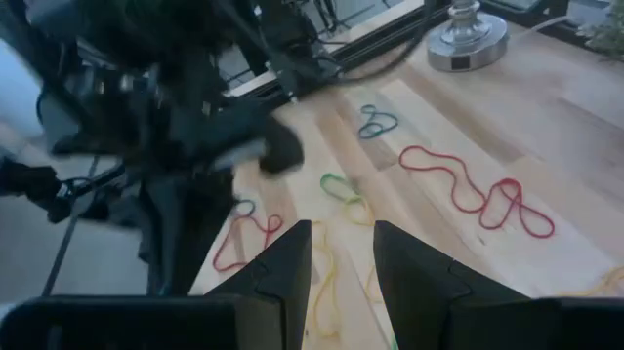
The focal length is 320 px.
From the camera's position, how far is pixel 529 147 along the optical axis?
393 mm

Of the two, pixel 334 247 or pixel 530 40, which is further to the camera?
pixel 530 40

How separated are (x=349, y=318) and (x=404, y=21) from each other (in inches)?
24.28

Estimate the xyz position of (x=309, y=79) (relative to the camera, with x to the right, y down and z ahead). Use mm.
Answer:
(-6, -196, 651)

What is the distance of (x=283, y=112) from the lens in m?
0.649

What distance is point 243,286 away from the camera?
62 mm

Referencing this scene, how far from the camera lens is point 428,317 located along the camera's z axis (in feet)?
0.219

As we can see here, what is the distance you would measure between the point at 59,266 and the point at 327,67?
2275mm

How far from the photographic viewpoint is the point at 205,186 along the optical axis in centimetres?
21.0

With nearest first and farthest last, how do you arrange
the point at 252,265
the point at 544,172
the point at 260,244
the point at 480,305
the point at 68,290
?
the point at 480,305, the point at 252,265, the point at 544,172, the point at 260,244, the point at 68,290

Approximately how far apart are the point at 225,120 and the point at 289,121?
439 millimetres

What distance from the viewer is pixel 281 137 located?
20.0 centimetres

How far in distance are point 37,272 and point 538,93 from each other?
2742mm

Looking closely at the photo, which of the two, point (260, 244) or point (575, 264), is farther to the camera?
point (260, 244)

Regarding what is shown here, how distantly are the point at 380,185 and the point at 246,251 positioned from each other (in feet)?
0.688

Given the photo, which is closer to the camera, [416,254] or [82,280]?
[416,254]

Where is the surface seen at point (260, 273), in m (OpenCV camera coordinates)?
(-0.011, 0.021, 0.067)

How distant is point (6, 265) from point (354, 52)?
286.2 centimetres

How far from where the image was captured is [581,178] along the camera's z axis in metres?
0.344

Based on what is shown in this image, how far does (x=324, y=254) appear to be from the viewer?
39.9 centimetres

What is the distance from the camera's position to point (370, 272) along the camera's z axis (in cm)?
36.3

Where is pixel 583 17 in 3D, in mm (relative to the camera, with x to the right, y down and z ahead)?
(419, -244, 486)

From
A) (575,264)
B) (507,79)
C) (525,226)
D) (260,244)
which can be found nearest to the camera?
(575,264)
